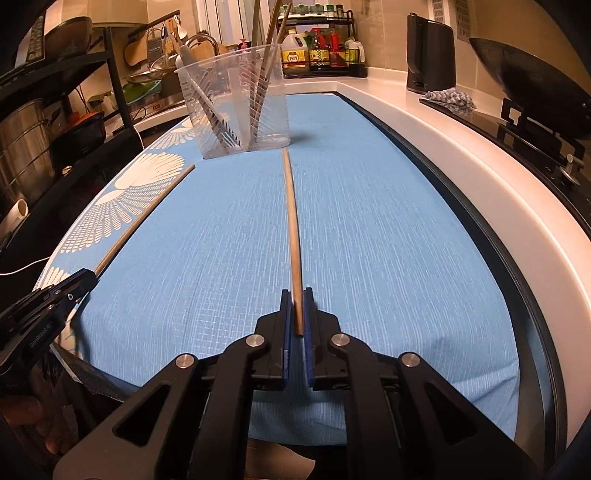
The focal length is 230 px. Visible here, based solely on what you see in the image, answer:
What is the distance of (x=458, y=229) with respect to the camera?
0.530 feet

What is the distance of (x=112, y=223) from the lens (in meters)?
0.223

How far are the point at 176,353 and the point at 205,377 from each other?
63 millimetres

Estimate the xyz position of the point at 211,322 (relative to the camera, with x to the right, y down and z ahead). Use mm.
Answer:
(-50, 48, 123)

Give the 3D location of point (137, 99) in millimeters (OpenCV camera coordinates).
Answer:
(-873, -788, 833)

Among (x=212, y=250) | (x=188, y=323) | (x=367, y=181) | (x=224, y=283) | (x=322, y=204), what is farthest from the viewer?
(x=367, y=181)

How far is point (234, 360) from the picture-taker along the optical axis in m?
0.066

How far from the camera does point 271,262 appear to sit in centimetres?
15.4

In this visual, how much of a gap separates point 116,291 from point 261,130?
27.3 cm

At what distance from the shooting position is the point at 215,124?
0.286 meters

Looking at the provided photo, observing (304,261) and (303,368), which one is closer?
(303,368)

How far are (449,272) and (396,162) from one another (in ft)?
0.564

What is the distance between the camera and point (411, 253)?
148 millimetres

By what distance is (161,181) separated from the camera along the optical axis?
28.4 cm

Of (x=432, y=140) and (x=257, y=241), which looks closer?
(x=257, y=241)

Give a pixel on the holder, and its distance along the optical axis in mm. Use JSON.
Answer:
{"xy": [233, 103], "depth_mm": 265}

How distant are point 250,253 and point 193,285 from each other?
4.7 cm

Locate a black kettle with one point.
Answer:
(430, 55)

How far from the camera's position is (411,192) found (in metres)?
0.203
